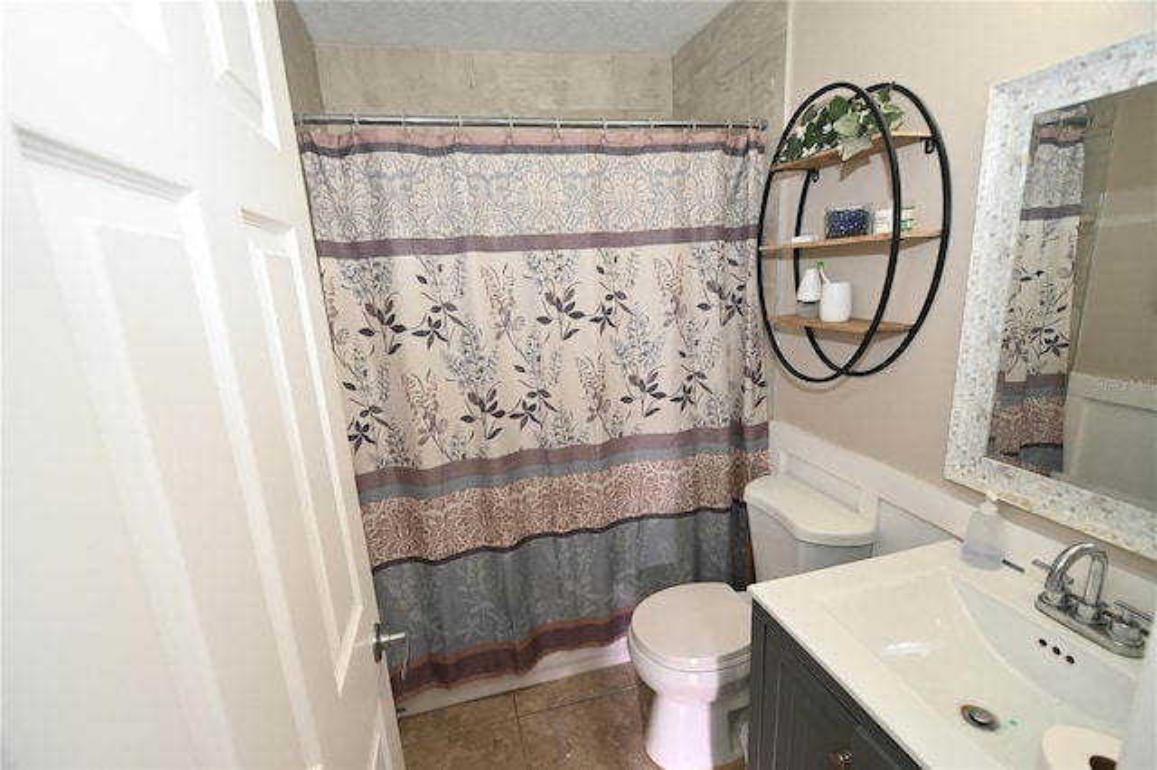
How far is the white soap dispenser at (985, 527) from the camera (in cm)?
112.1
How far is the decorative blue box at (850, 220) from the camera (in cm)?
136.7
